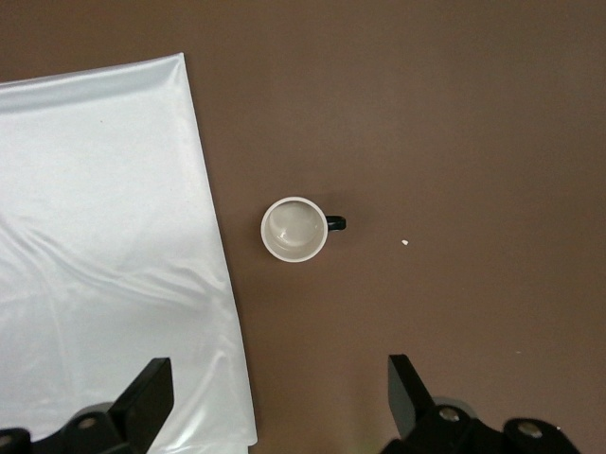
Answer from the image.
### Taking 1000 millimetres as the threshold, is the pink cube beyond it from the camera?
not in view

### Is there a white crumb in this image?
yes

